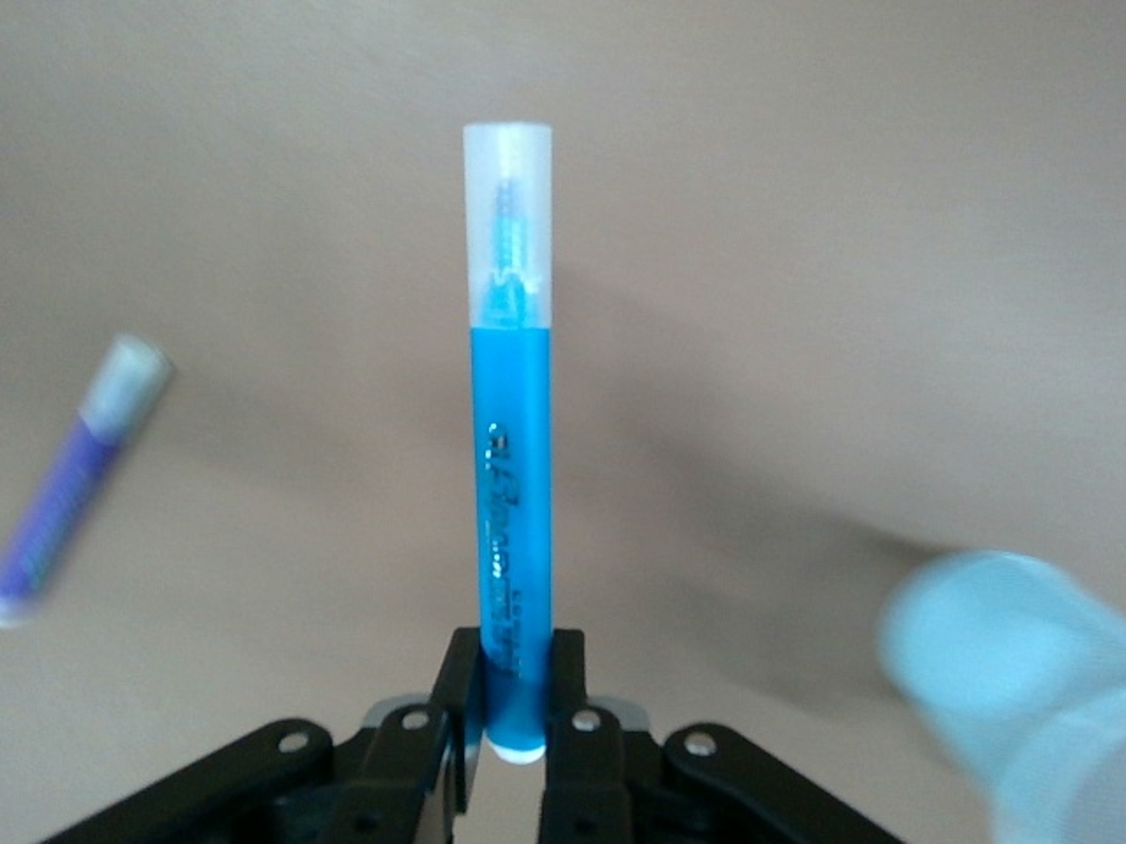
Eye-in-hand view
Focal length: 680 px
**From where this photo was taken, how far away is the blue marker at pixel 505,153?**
approximately 11.3 cm

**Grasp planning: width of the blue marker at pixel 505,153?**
approximately 1.4 cm

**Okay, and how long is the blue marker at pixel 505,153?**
approximately 12.5 cm

